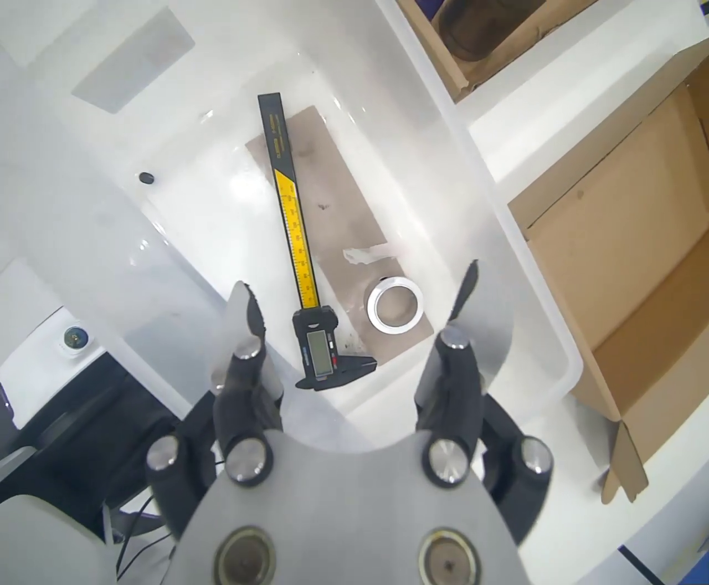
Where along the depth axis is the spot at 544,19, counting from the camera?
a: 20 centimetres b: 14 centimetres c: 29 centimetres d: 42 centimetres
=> a: 20 centimetres
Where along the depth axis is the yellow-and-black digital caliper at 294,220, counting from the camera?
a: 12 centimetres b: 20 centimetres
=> b: 20 centimetres
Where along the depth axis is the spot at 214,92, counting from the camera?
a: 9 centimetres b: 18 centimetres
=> b: 18 centimetres
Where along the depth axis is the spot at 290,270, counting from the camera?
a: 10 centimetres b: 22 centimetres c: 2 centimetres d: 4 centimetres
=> b: 22 centimetres
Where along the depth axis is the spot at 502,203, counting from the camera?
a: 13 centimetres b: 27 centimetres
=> a: 13 centimetres
